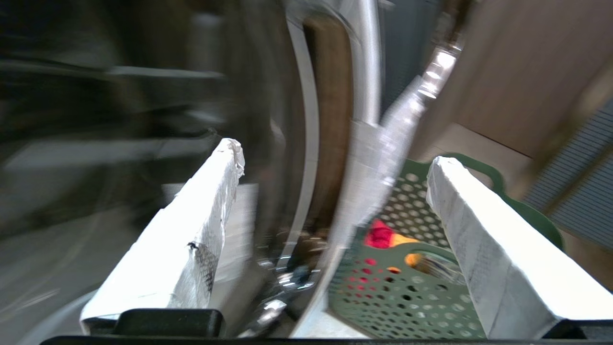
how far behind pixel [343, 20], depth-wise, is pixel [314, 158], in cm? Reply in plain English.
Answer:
The additional distance from the camera to pixel [314, 158], beyond pixel [343, 20], is 12.1 cm.
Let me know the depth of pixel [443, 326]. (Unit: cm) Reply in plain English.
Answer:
Looking through the camera, pixel [443, 326] is about 49.6 cm away.
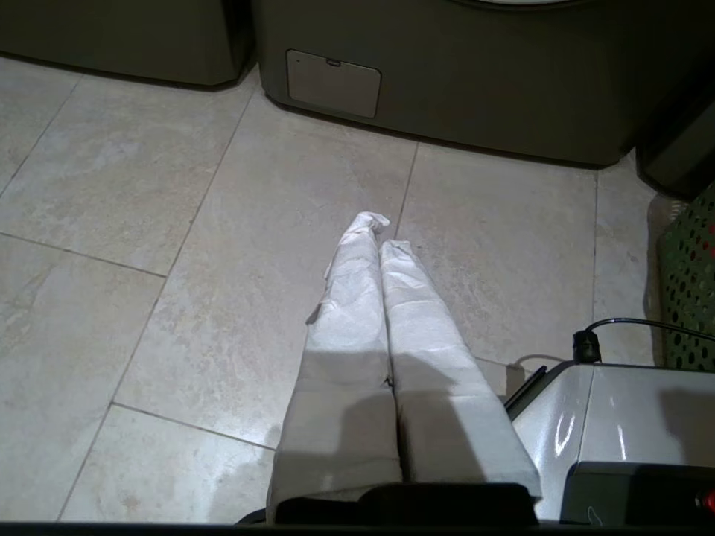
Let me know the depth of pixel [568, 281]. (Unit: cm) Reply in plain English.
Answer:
Looking through the camera, pixel [568, 281] is about 78.3 cm away.
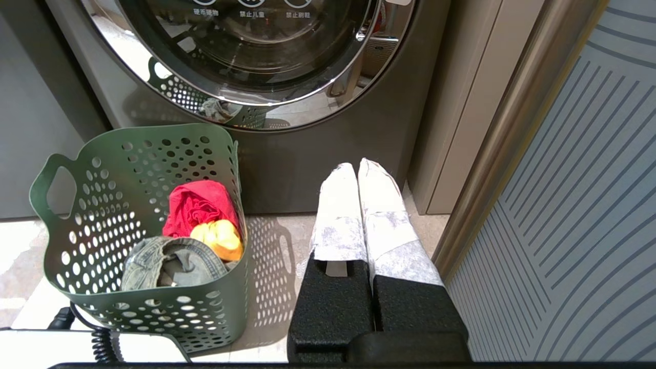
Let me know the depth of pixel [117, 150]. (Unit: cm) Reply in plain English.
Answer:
Looking through the camera, pixel [117, 150] is about 64.9 cm away.
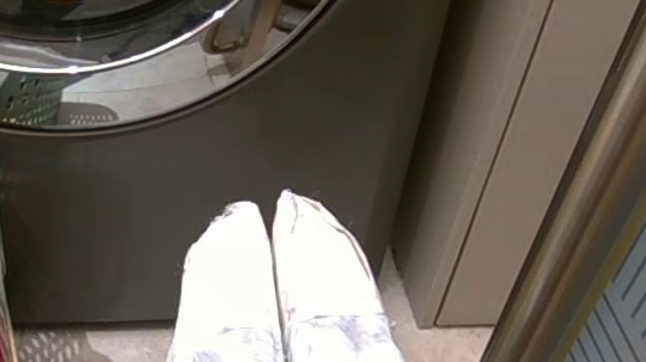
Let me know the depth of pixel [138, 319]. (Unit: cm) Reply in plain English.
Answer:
Looking through the camera, pixel [138, 319] is about 83.8 cm away.
